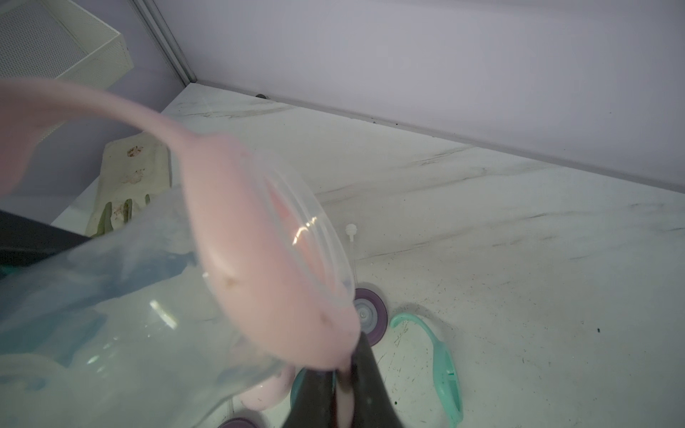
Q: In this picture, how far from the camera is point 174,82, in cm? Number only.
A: 62.3
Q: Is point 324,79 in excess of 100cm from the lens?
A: no
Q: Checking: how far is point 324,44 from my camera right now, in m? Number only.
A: 0.451
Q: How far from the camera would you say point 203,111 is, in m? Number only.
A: 0.558
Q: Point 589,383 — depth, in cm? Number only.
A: 28.1
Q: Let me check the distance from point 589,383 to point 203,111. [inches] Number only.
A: 30.7
